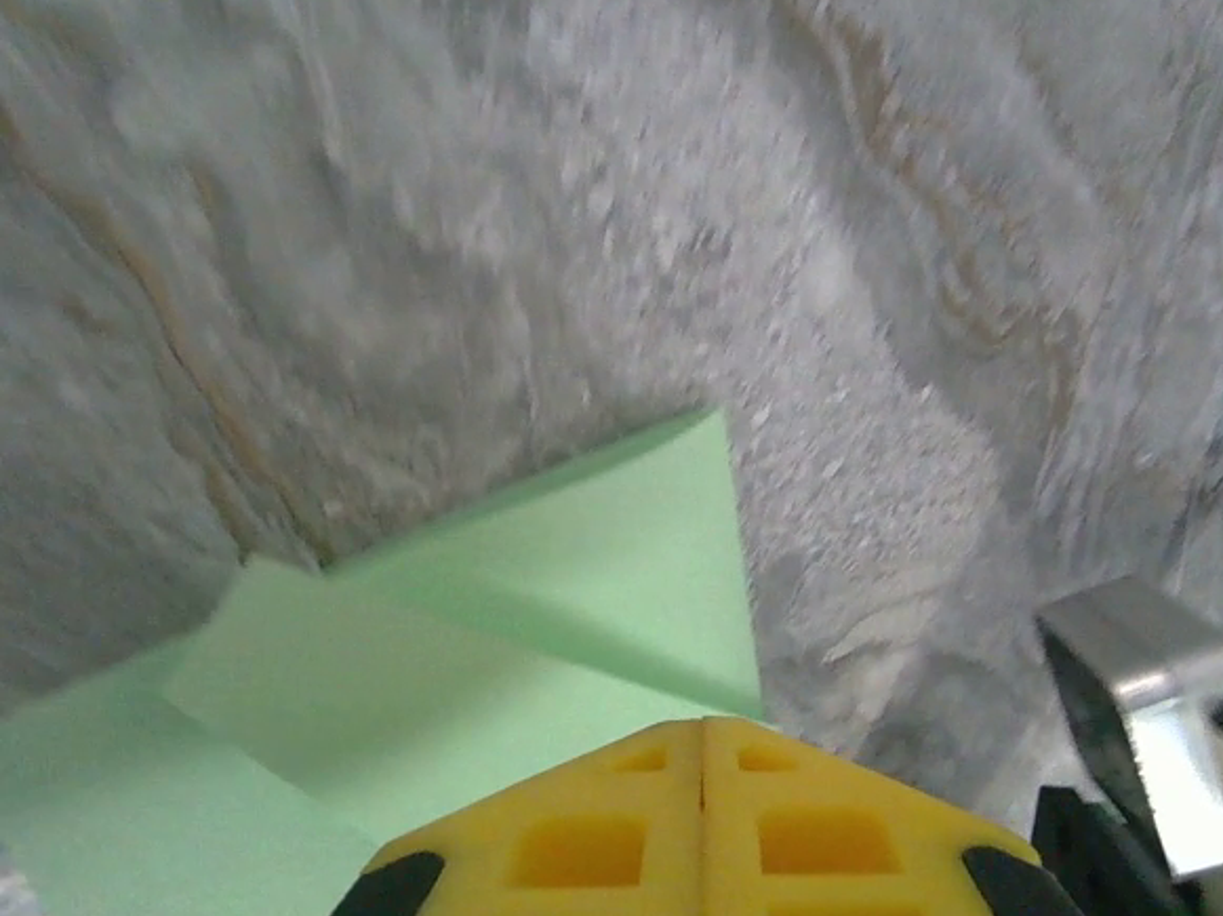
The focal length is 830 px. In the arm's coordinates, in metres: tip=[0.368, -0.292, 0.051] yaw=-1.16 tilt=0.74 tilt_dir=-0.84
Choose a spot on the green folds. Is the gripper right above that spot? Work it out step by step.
Green folds: pixel (529, 622)
Spot straight below the gripper: (553, 668)
Gap right in the picture ≈ -0.004 m
Gap up in the picture ≈ 0.007 m
Picture right, in the arm's axes = (cos(yaw), sin(yaw)) = (cos(-1.16), sin(-1.16)) = (0.399, -0.917)
Picture up, in the arm's axes = (-sin(yaw), cos(yaw)) = (0.917, 0.399)
Move = gap right × picture right + gap up × picture up = -0.004 × (0.399, -0.917) + 0.007 × (0.917, 0.399) = (0.005, 0.006) m
New position = tip + move = (0.368, -0.292) + (0.005, 0.006) = (0.373, -0.286) m
Length of the move = √(0.005² + 0.006²) = 0.008 m
Lined up (within 0.02 m)? 0.008 < 0.02, so yes
